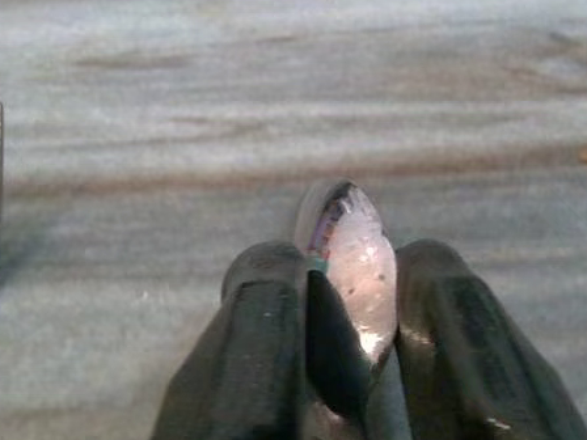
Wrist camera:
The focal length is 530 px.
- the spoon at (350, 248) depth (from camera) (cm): 11.7
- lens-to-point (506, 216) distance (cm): 14.1
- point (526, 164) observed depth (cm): 15.4
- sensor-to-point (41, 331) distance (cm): 13.0
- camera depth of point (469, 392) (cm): 6.0
